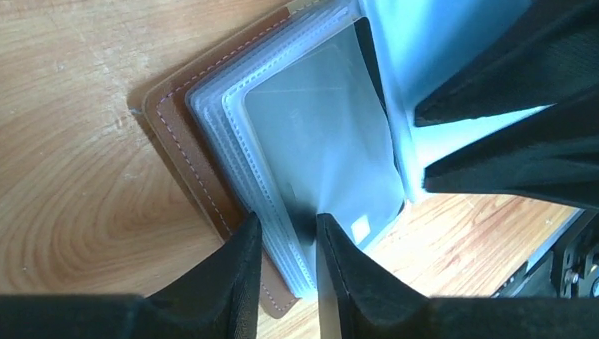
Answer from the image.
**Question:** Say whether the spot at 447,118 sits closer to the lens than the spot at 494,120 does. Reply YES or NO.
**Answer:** YES.

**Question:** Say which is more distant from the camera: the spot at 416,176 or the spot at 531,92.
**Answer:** spot at 416,176

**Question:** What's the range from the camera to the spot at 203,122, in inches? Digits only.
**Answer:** 4.8

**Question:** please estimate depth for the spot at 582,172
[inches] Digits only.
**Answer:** 5.1

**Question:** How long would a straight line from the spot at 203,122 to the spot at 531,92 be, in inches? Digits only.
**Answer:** 4.3

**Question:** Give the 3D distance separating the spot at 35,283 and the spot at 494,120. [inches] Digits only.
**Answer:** 7.0

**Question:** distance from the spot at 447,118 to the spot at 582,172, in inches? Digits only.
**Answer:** 1.8

